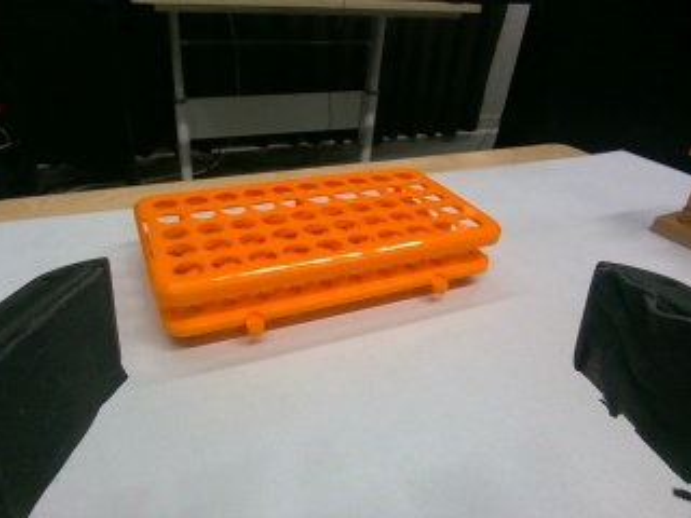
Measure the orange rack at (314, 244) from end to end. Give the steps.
Physical size ≈ 23.9 cm
Edge pixels: (150, 274), (500, 230)
Apparent size = √((500 − 150)² + (274 − 230)²) = 353 px
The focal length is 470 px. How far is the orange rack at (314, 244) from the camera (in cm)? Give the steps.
Distance from the camera = focal length × physical size ÷ apparent size = 470 × 23.9 ÷ 353 = 31.8 cm
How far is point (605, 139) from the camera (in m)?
1.272
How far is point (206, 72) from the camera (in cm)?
188.2
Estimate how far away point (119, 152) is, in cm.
163.9
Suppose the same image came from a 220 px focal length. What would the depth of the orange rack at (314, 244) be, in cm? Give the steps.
Distance from the camera = focal length × physical size ÷ apparent size = 220 × 23.9 ÷ 353 = 14.9 cm
